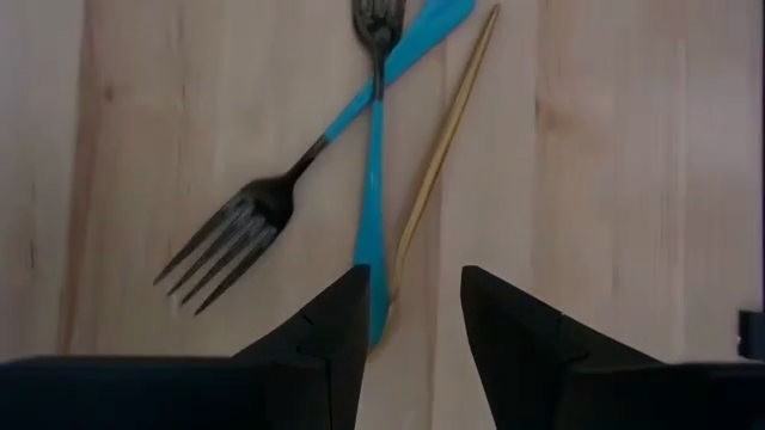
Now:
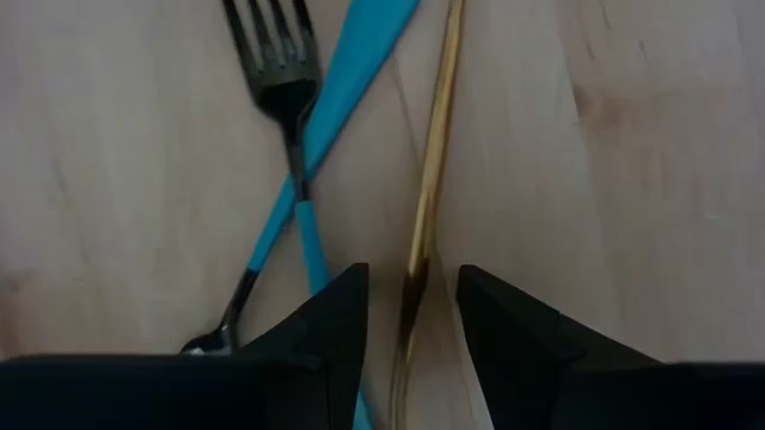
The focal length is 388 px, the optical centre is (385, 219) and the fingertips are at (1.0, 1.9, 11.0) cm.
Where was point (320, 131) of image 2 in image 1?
[396, 65]
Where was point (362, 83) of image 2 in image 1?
[425, 47]
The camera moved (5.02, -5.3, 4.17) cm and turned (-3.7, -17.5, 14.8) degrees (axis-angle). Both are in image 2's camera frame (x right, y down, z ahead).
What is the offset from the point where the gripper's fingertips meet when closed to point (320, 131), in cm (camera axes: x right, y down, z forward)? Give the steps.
Match in image 1: (396, 65)
Lens distortion: small
Corrected for the turn = (396, 65) rotated by (3.7, 17.5, -14.8) degrees = (473, 15)
Parallax in x = 473 − 320 = 153 px
Pixels from centre = 473 − 385 = 88 px
Depth = (focal length × move right − pixels from centre × move ahead) ÷ parallax = (388 × 5.02 − 88 × 4.17) ÷ 153 = (1947.76 − 366.96) ÷ 153 = 1580.8 ÷ 153 = 10.3 cm
Right of the camera = (x − centre x) × depth ÷ focal length = (320 − 385) × 10.3 ÷ 388 = -1.7 cm
Down from the camera = (y − centre y) × depth ÷ focal length = (131 − 219) × 10.3 ÷ 388 = -2.3 cm
Offset = (right, down, depth) − fingertips = (-1.7, -2.3, 10.3) − (1.0, 1.9, 11.0) = (-2.7, -4.2, -0.7) cm
Between the fingers? no
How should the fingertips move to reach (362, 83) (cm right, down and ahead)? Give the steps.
Match in image 1: (425, 47)
Lens distortion: small
Corrected for the turn = (425, 47) rotated by (3.7, 17.5, -14.8) degrees = (499, -17)
Parallax in x = 499 − 362 = 137 px
Pixels from centre = 499 − 385 = 114 px
Depth = (focal length × move right − pixels from centre × move ahead) ÷ parallax = (388 × 5.02 − 114 × 4.17) ÷ 137 = (1947.76 − 475.38) ÷ 137 = 1472.38 ÷ 137 = 10.7 cm
Right of the camera = (x − centre x) × depth ÷ focal length = (362 − 385) × 10.7 ÷ 388 = -0.6 cm
Down from the camera = (y − centre y) × depth ÷ focal length = (83 − 219) × 10.7 ÷ 388 = -3.8 cm
Offset = (right, down, depth) − fingertips = (-0.6, -3.8, 10.7) − (1.0, 1.9, 11.0) = (-1.6, -5.7, -0.3) cm
Between the fingers? no
